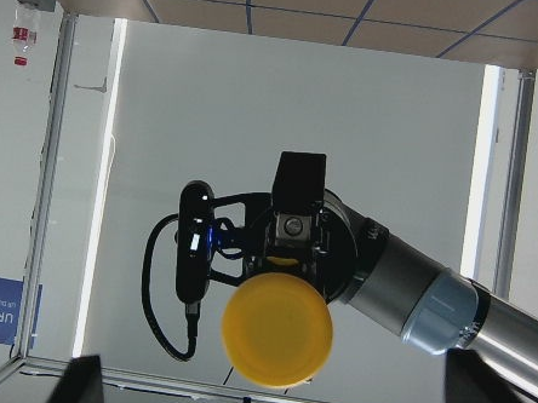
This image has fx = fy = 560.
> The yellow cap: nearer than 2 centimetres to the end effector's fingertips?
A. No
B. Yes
A. No
